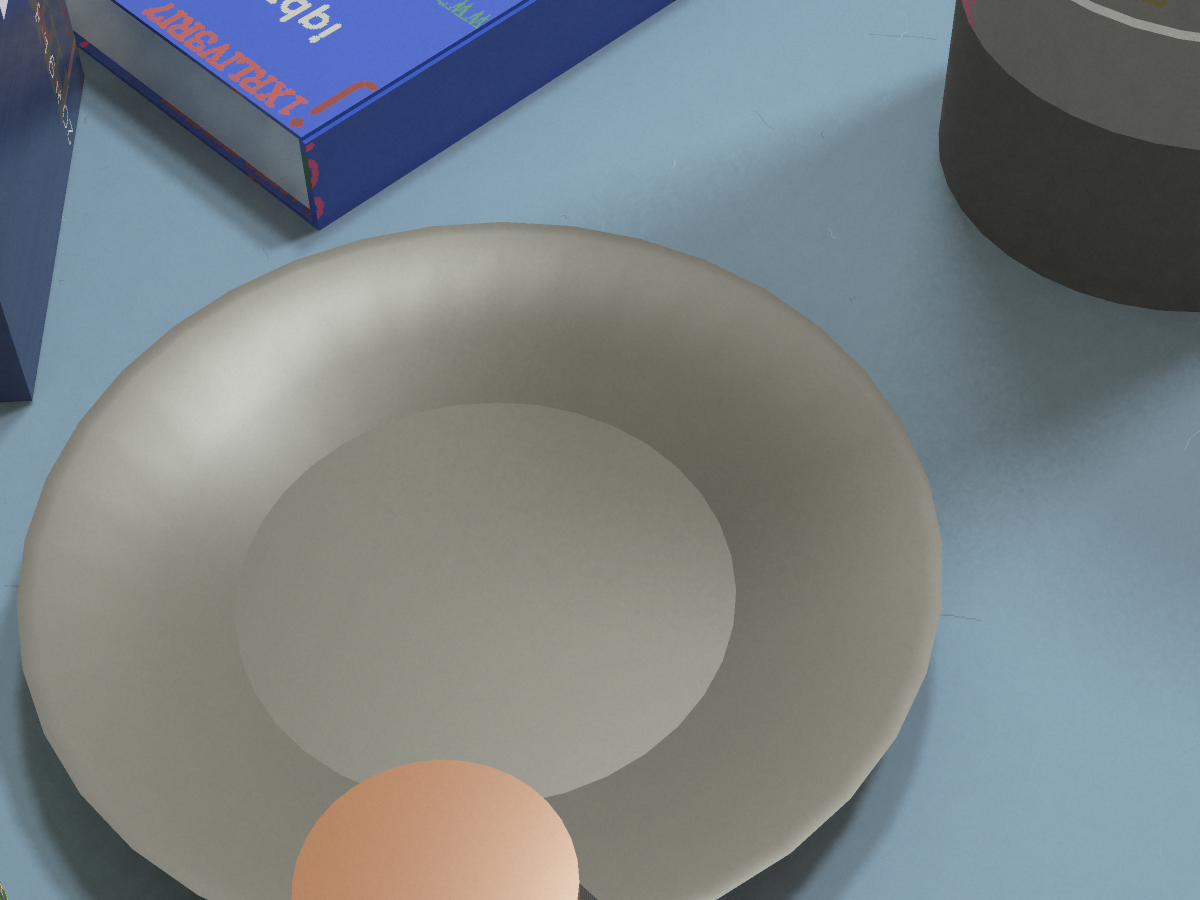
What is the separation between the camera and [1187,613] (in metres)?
0.364

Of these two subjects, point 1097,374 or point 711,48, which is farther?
point 711,48

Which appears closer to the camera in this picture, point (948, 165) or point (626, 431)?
point (626, 431)

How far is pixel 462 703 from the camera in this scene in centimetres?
35.0

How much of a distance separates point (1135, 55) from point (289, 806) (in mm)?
187

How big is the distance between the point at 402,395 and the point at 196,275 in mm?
56

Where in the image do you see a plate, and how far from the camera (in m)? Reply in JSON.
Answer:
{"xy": [483, 560], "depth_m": 0.369}

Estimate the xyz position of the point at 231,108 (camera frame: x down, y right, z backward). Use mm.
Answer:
(-67, -73, -430)

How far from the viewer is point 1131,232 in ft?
1.302

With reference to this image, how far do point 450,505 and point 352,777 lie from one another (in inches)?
2.20

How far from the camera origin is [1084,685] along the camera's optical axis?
1.166 ft

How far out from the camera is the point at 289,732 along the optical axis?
34.7 cm

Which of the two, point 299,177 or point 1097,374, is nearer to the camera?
point 1097,374

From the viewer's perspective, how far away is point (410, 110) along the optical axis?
0.427 meters

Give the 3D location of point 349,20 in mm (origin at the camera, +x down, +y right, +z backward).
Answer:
(-85, -49, -432)

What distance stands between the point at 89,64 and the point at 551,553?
168mm

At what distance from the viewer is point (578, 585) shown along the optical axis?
0.365 m

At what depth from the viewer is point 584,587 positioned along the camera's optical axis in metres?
0.365
